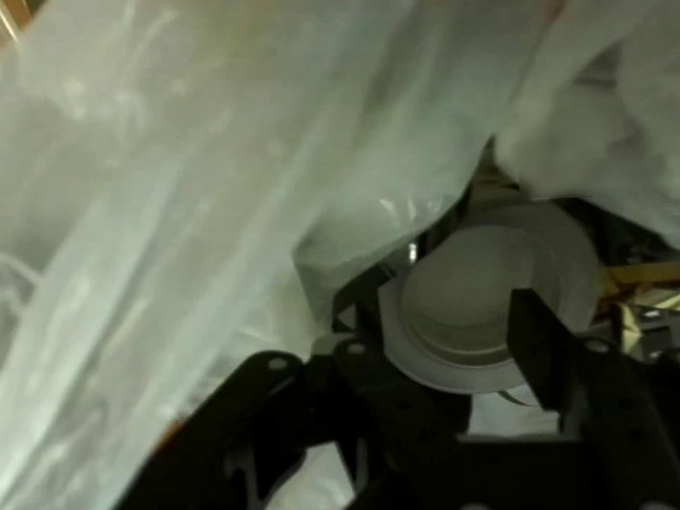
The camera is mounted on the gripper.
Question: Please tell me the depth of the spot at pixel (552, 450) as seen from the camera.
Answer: The spot at pixel (552, 450) sits about 92 millimeters away.

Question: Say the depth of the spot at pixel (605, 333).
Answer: Roughly 191 millimeters.

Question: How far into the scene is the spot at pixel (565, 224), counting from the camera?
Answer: It's about 172 millimeters away.

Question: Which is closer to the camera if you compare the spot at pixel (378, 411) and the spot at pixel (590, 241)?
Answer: Going with the spot at pixel (378, 411).

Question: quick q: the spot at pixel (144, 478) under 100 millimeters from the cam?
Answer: Yes.

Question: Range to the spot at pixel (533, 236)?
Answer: That's 174 millimeters.

